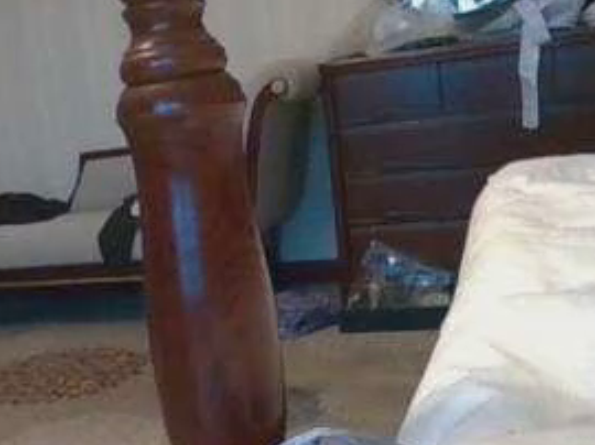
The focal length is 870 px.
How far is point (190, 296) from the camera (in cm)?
61.3
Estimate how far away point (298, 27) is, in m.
3.46
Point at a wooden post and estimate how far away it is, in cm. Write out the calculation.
Position in the image: (214, 342)
Opposite edges: (135, 165), (242, 150)
Size in pixels = √((242 − 135)² + (165 − 150)²) = 108 px
Physical size ≈ 7.6 cm
Distance from the camera = focal length × physical size ÷ size in pixels = 870 × 7.6 ÷ 108 = 61.2 cm
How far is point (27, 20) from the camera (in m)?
3.81
